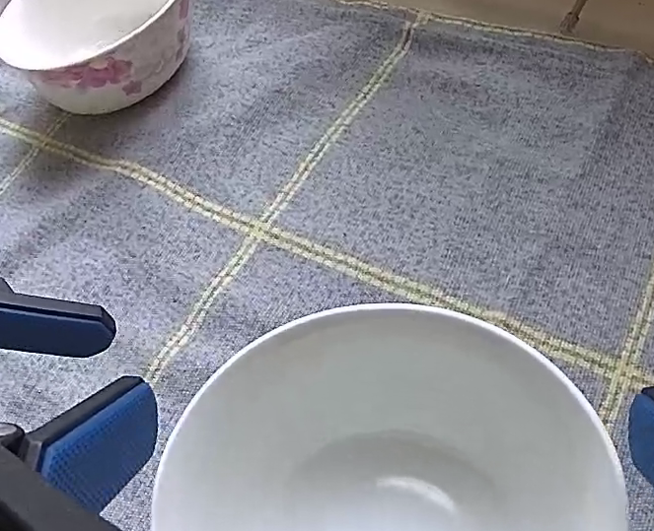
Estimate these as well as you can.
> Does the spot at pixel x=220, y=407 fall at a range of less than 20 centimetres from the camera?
Yes
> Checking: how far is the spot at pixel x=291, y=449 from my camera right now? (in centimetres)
Looks like 16.8 centimetres.
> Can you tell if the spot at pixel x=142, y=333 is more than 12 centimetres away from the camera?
Yes
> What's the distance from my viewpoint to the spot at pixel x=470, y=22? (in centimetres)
It's 34.5 centimetres away.
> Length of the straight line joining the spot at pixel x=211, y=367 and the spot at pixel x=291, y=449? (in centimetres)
It comes to 10.2 centimetres.
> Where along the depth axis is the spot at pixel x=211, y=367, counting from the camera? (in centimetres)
That's 26.4 centimetres.
